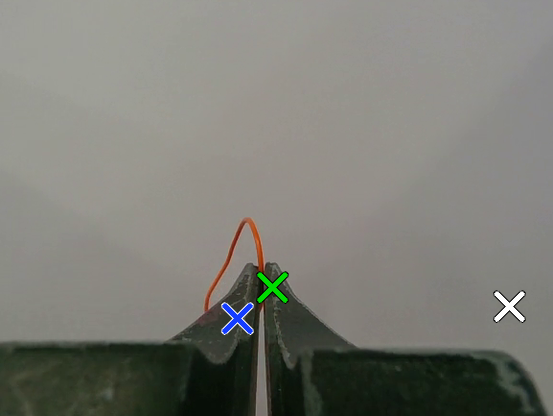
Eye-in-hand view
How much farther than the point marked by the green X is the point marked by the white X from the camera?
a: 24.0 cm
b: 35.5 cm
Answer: a
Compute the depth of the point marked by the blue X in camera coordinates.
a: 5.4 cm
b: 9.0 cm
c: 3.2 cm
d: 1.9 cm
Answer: b
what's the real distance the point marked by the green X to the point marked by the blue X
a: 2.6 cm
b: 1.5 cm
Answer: a
